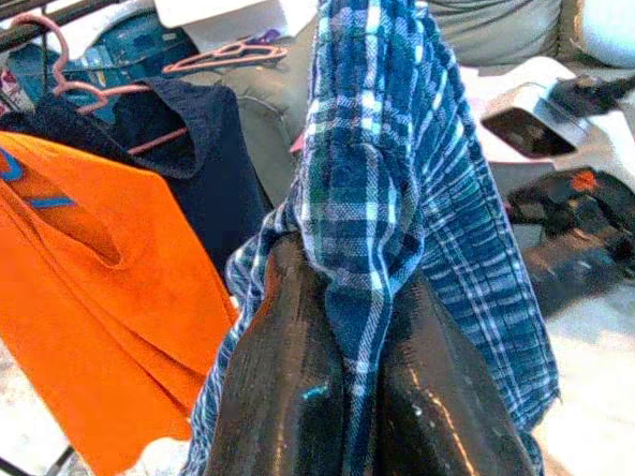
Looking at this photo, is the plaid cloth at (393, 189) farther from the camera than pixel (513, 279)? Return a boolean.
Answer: false
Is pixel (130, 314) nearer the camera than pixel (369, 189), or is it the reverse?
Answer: pixel (369, 189)
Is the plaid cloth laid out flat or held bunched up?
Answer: Held bunched up
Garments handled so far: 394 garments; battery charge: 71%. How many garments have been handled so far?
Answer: 394 garments
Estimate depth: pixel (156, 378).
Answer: 63.1 centimetres
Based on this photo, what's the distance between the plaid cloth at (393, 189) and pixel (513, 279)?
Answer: 6.9 centimetres
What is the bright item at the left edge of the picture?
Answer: It is an orange garment.
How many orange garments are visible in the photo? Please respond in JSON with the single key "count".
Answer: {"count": 1}
